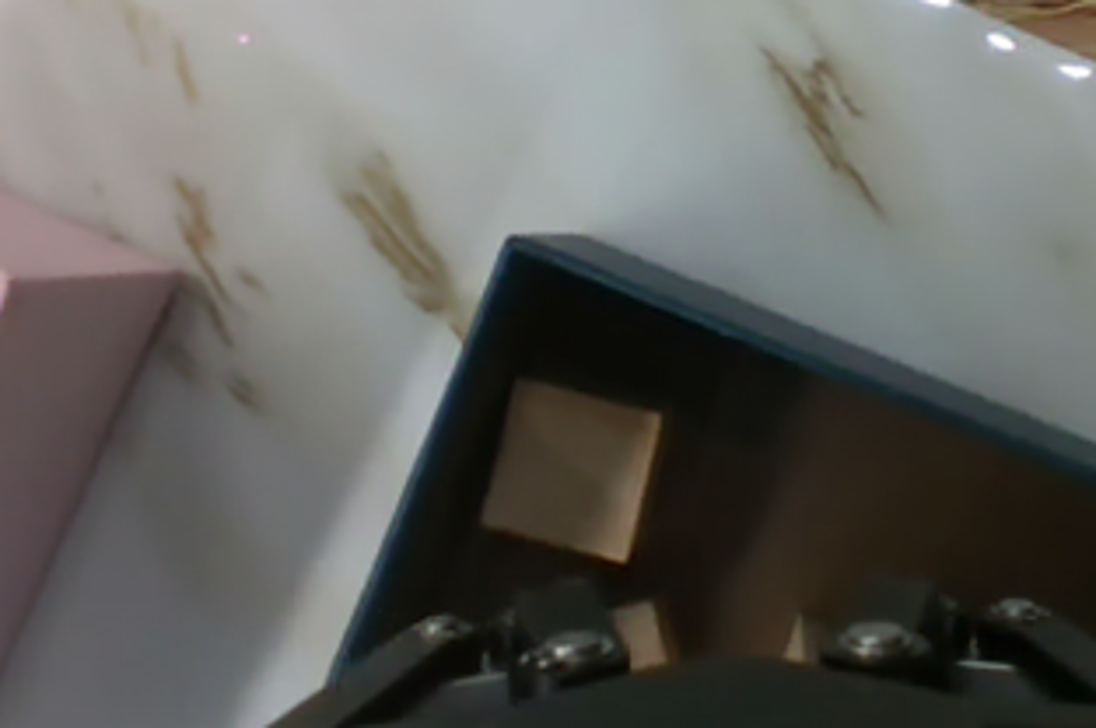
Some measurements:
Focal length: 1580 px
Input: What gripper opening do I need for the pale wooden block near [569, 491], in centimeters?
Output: 3.0 cm
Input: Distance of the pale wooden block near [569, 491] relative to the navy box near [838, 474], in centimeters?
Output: 6.1 cm
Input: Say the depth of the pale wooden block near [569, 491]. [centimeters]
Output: 31.3 cm
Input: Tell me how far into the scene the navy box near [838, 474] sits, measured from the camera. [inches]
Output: 13.3 in
